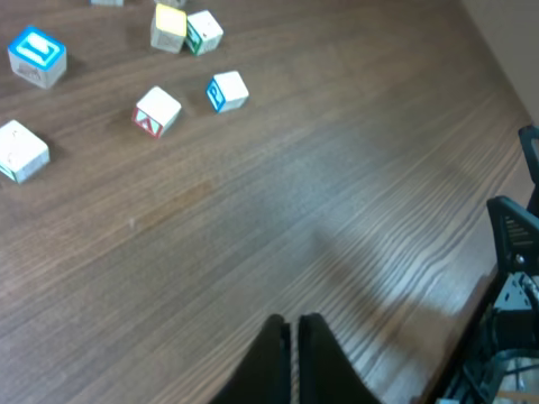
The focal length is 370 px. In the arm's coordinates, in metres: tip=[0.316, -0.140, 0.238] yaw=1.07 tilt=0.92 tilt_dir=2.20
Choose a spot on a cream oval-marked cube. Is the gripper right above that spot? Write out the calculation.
Cream oval-marked cube: pixel (14, 149)
Where the gripper would land: (148, 330)
Gap right in the picture ≈ -0.116 m
Gap up in the picture ≈ 0.124 m
Picture right, in the arm's axes = (cos(yaw), sin(yaw)) = (cos(1.07), sin(1.07)) = (0.480, 0.877)
Picture up, in the arm's axes = (-sin(yaw), cos(yaw)) = (-0.877, 0.480)
Move = gap right × picture right + gap up × picture up = -0.116 × (0.480, 0.877) + 0.124 × (-0.877, 0.480) = (-0.164, -0.042) m
Target = tip + move = (0.316, -0.140) + (-0.164, -0.042) = (0.152, -0.182) m
Length of the move = √((-0.164)² + (-0.042)²) = 0.169 m
Lined up (within 0.02 m)? 0.169 ≥ 0.02, so no
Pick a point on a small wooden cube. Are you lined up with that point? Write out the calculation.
Small wooden cube: pixel (36, 52)
Where the gripper would land: (148, 330)
Gap right in the picture ≈ -0.121 m
Gap up in the picture ≈ 0.210 m
Picture right, in the arm's axes = (cos(yaw), sin(yaw)) = (cos(1.07), sin(1.07)) = (0.480, 0.877)
Picture up, in the arm's axes = (-sin(yaw), cos(yaw)) = (-0.877, 0.480)
Move = gap right × picture right + gap up × picture up = -0.121 × (0.480, 0.877) + 0.210 × (-0.877, 0.480) = (-0.242, -0.005) m
Target = tip + move = (0.316, -0.140) + (-0.242, -0.005) = (0.074, -0.145) m
Length of the move = √((-0.242)² + (-0.005)²) = 0.242 m
Lined up (within 0.02 m)? 0.242 ≥ 0.02, so no
